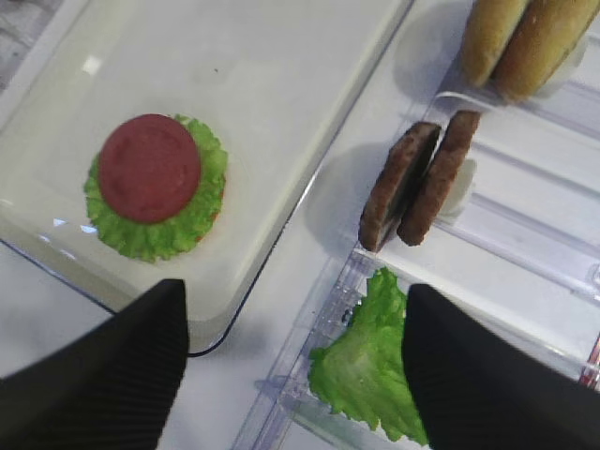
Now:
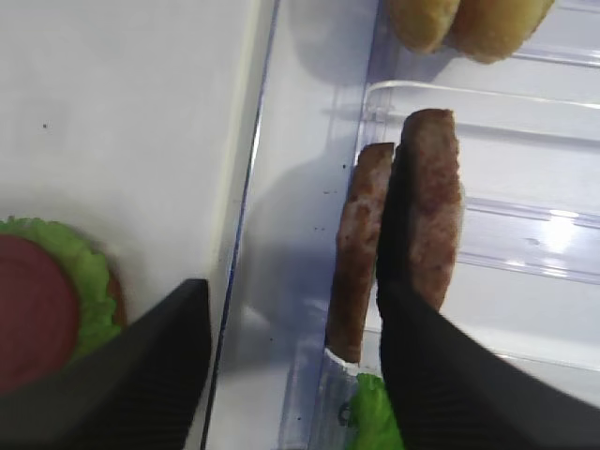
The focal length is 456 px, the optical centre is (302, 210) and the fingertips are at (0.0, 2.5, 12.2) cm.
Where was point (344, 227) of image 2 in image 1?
[397, 145]
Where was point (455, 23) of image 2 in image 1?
[498, 66]
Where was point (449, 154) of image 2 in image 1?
[470, 127]
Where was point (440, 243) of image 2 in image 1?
[449, 166]
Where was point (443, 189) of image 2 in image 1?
[461, 141]
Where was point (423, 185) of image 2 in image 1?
[450, 136]
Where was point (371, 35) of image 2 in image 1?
[444, 74]
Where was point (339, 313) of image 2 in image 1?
[375, 195]
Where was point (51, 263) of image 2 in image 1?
[194, 147]
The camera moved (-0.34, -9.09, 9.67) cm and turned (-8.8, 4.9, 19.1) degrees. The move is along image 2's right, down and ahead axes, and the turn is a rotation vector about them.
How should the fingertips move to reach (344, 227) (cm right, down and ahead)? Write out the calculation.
Same point in image 1: (397, 145)
Lens distortion: small
With the camera's turn undone = (397, 145) rotated by (8.8, -4.9, -19.1) degrees = (322, 52)
Disparity in y = 52 - 227 = -175 px
Pixels from centre = 52 - 210 = -158 px
Depth = (focal length * move down - pixels from centre * move ahead) / disparity = (456 * (-9.09) - (-158) * 9.67) / (-175) = (-4145.04 - (-1527.86)) / (-175) = -2617.18 / (-175) = 15.0 cm
Right of the camera = (x - centre x) * depth / focal length = (344 - 302) * 15.0 / 456 = 1.4 cm
Down from the camera = (y - centre y) * depth / focal length = (227 - 210) * 15.0 / 456 = 0.6 cm
Offset = (right, down, depth) - fingertips = (1.4, 0.6, 15.0) - (0.0, 2.5, 12.2) = (1.4, -1.9, 2.8) cm
Would closing now pinch that exact spot? no
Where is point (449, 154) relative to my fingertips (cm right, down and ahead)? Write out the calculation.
Same point in image 1: (470, 127)
Lens distortion: small
With the camera's turn undone = (470, 127) rotated by (8.8, -4.9, -19.1) degrees = (386, 10)
Disparity in y = 10 - 154 = -144 px
Pixels from centre = 10 - 210 = -200 px
Depth = (focal length * move down - pixels from centre * move ahead) / disparity = (456 * (-9.09) - (-200) * 9.67) / (-144) = (-4145.04 - (-1934)) / (-144) = -2211.04 / (-144) = 15.4 cm
Right of the camera = (x - centre x) * depth / focal length = (449 - 302) * 15.4 / 456 = 5.0 cm
Down from the camera = (y - centre y) * depth / focal length = (154 - 210) * 15.4 / 456 = -1.9 cm
Offset = (right, down, depth) - fingertips = (5.0, -1.9, 15.4) - (0.0, 2.5, 12.2) = (5.0, -4.4, 3.2) cm
Would closing now pinch that exact spot? no
